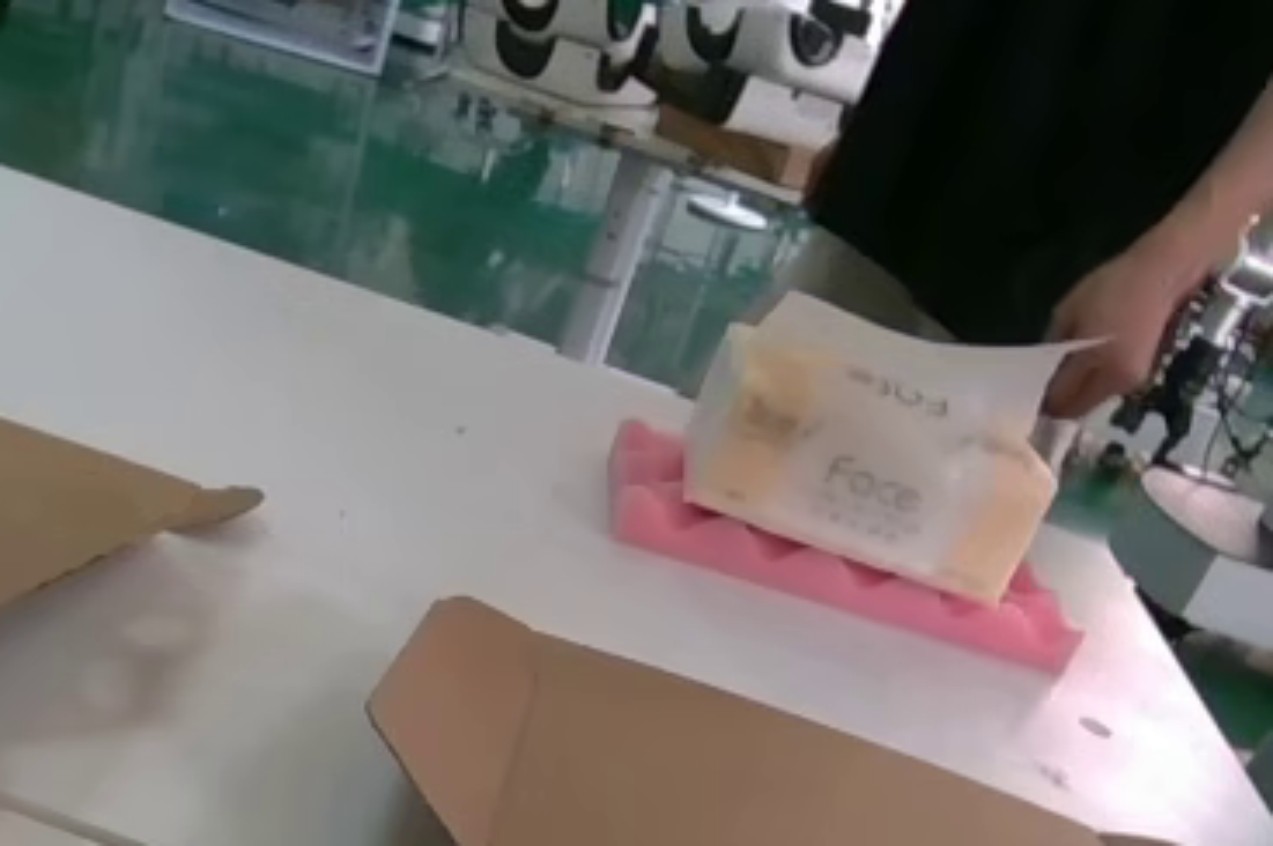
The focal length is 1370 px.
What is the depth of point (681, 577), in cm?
64.2
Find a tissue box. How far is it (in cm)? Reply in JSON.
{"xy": [861, 442], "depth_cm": 62.1}
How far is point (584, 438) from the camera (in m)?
0.78
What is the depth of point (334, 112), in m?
5.63
